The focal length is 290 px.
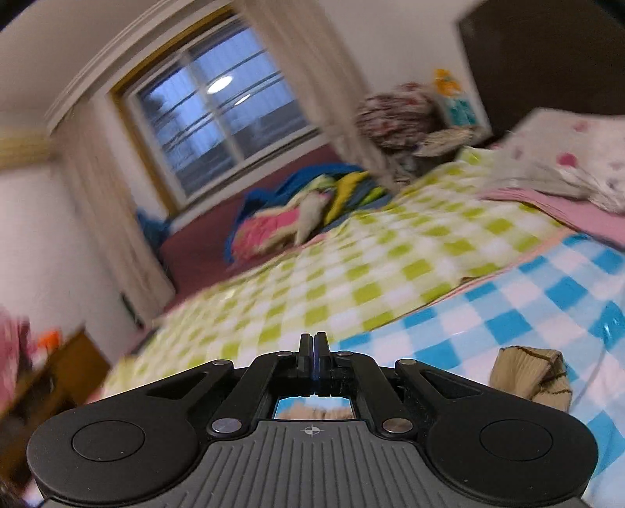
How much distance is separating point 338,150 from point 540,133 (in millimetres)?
1516

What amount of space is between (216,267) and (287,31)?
72.34 inches

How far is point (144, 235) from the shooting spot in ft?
6.963

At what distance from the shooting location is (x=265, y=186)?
192.7 cm

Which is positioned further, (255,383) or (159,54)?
(159,54)

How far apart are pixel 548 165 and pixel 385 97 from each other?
133.7cm

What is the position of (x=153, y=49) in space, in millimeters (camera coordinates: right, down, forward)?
(-1322, -1834, 1616)

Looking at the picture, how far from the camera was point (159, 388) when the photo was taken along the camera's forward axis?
0.226 feet

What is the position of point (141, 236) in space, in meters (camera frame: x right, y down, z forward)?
(-1.405, -0.277, 2.084)

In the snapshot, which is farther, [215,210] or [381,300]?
[215,210]

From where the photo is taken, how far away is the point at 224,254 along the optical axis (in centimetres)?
198.6

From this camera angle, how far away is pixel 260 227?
67.54 inches

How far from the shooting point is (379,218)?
932 mm

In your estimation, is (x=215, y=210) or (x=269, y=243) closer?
(x=269, y=243)

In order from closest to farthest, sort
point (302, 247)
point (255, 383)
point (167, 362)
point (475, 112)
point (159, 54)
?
1. point (255, 383)
2. point (167, 362)
3. point (302, 247)
4. point (475, 112)
5. point (159, 54)

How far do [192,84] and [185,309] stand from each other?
2.024m

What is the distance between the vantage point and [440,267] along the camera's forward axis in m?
0.511

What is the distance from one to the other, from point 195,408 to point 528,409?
8.5 centimetres

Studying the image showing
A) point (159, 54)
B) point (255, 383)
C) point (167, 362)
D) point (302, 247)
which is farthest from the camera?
point (159, 54)

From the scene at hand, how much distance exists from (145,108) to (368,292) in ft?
8.843

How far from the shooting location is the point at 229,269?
6.077 feet

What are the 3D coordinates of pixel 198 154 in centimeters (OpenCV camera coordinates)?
(-97.8, -98.8, 221.6)

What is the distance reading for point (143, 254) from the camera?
6.791 ft
